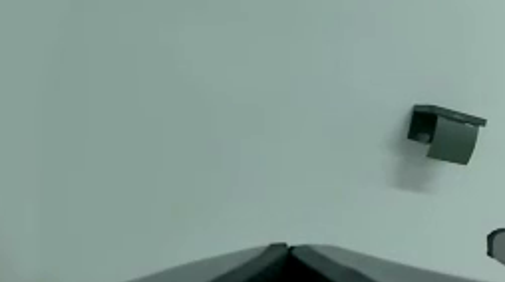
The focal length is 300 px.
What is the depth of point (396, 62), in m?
0.838
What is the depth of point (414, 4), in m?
0.848
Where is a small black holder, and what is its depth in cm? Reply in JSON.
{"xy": [448, 130], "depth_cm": 73.6}
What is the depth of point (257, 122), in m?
0.809
